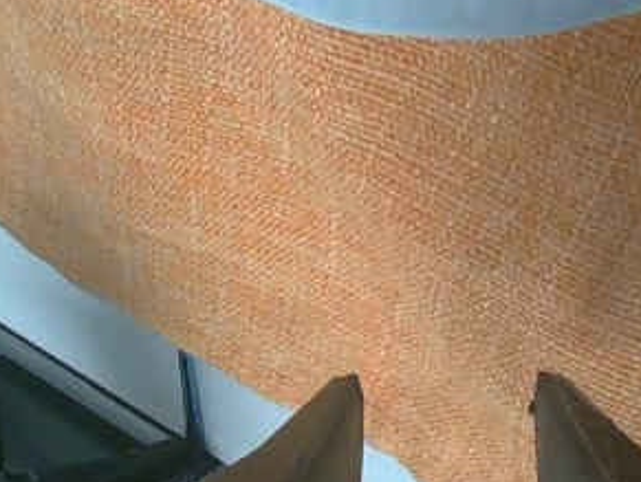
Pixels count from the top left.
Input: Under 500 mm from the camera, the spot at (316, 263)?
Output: Yep.
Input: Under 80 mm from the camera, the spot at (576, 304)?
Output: Nope.
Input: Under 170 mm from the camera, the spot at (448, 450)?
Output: Nope.
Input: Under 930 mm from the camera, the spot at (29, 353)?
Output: Yep.
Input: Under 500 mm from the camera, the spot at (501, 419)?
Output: Yep.
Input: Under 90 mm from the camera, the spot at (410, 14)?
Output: Nope.
